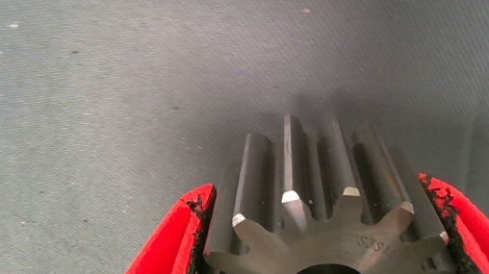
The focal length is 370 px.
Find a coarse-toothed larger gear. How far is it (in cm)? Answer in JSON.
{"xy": [326, 235], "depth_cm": 6.5}
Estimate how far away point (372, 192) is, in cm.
7.0
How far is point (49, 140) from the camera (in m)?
0.10
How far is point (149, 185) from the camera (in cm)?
11.3
